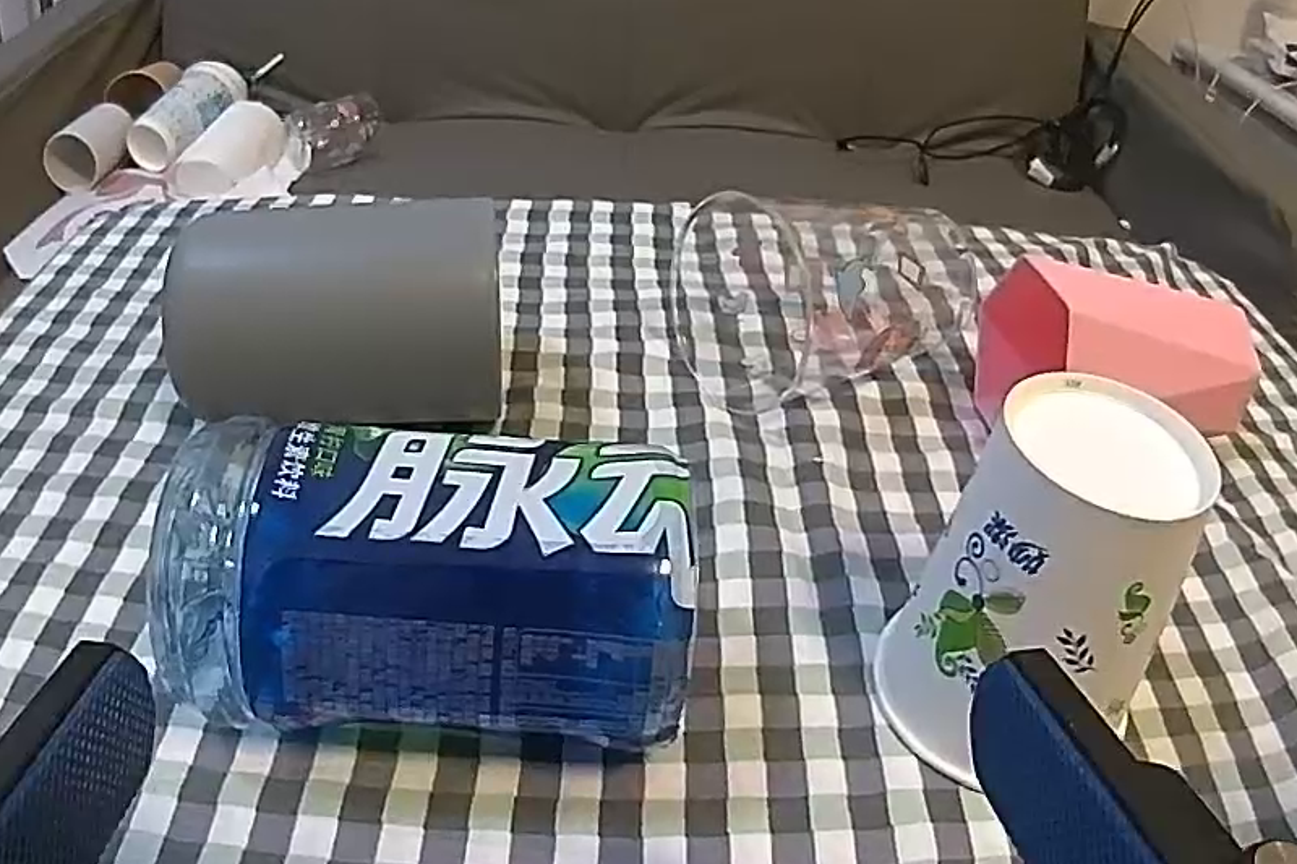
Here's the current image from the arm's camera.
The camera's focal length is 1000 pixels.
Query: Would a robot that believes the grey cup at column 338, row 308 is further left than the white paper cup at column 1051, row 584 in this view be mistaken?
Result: no
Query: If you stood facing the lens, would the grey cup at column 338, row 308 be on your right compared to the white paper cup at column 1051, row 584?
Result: yes
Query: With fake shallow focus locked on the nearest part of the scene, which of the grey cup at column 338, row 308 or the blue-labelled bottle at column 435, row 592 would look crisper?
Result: the blue-labelled bottle
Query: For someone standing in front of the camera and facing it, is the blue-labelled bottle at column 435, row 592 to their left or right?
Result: right
